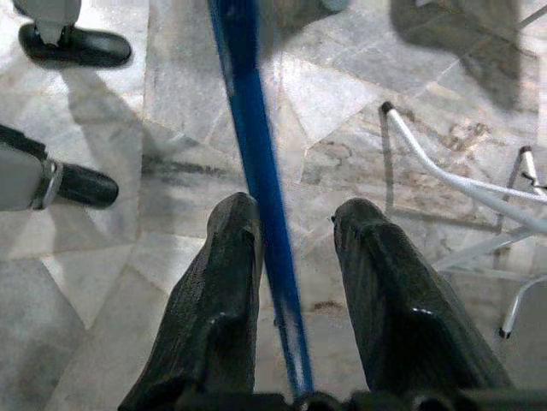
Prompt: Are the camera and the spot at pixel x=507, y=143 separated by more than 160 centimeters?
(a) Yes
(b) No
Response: b

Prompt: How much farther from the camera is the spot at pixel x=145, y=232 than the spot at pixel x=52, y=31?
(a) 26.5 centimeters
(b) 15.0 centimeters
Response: b

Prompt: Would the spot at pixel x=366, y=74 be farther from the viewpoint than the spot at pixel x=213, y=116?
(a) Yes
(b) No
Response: a

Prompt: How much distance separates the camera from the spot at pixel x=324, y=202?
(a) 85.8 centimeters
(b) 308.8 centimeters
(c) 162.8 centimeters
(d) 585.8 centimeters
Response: a

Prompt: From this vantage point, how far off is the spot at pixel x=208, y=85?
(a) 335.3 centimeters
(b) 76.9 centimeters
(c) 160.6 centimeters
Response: b

